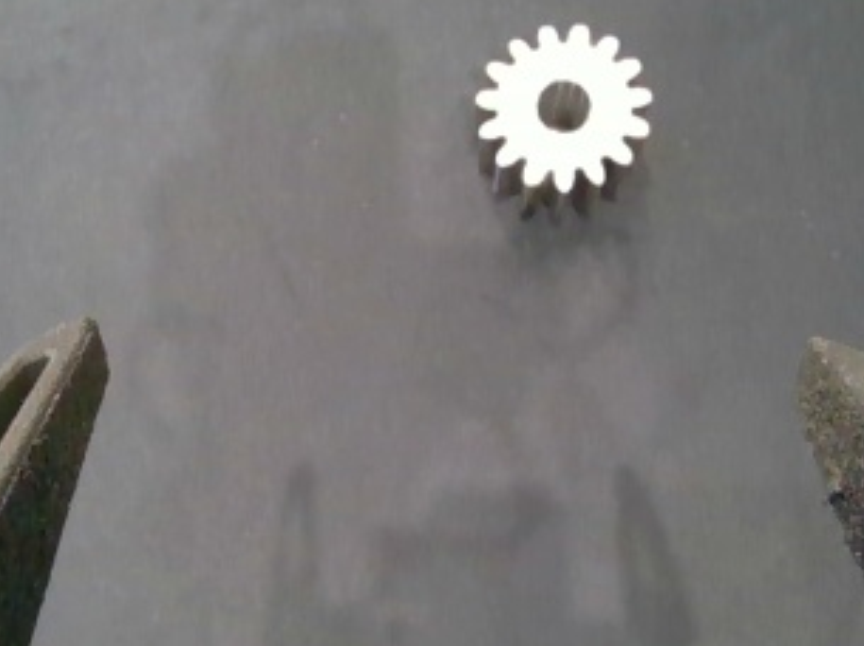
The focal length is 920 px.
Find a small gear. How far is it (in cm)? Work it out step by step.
Location: (565, 103)
Edges: (551, 25), (579, 207)
Apparent span = √((579 − 551)² + (207 − 25)²) = 184 px
Actual span ≈ 5.6 cm
Distance from the camera = focal length × actual span ÷ apparent span = 920 × 5.6 ÷ 184 = 28.0 cm
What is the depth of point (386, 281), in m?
0.299
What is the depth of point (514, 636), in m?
0.285
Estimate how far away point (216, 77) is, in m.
0.311
